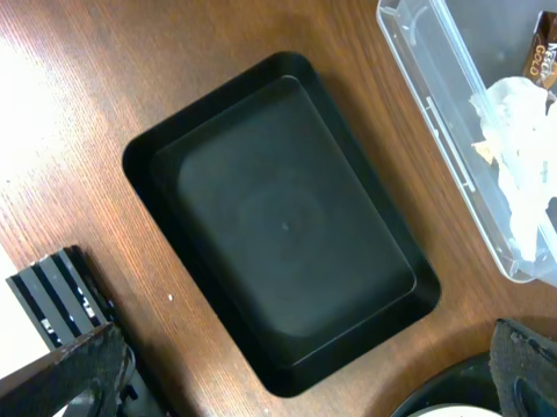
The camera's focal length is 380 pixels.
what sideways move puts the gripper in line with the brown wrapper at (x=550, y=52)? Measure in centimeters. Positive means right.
22.9
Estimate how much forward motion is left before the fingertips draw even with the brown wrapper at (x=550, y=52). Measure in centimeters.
31.5
